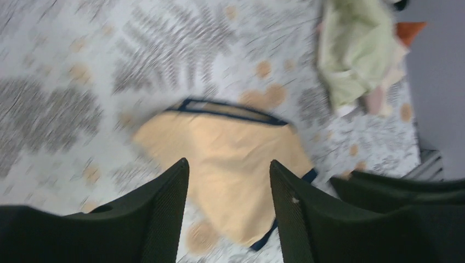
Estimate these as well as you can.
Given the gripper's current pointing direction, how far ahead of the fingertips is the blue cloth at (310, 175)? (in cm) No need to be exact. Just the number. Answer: 9
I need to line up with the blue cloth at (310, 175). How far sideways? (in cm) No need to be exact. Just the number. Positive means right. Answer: 11
